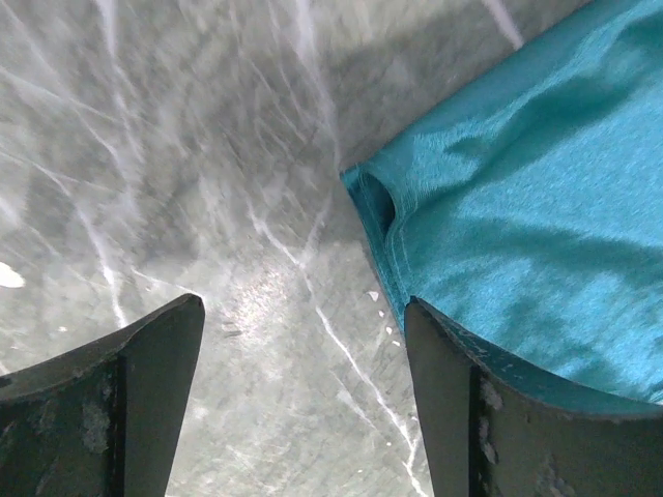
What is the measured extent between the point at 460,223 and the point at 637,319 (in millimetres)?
131

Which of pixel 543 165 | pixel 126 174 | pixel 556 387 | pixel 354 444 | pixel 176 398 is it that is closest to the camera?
pixel 556 387

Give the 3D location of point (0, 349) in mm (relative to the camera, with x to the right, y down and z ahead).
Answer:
(-122, 37, 159)

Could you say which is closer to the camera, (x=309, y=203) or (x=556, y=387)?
(x=556, y=387)

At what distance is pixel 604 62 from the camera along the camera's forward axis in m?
0.157

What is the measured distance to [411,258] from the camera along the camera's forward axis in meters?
0.180

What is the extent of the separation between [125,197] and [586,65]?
16.3 centimetres

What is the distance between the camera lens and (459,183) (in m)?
0.167

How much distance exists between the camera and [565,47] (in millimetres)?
149

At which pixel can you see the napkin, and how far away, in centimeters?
(586, 207), 18.9 centimeters

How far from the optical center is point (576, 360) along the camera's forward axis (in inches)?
9.20

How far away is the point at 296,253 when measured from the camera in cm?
17.1

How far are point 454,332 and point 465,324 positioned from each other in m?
0.101

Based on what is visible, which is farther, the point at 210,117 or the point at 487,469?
the point at 210,117

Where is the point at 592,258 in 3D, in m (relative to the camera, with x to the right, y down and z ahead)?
(0.117, 0.004, 0.203)

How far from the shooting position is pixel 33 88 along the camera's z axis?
126 millimetres

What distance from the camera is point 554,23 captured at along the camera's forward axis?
154 mm

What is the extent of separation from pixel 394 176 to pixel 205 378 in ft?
0.374
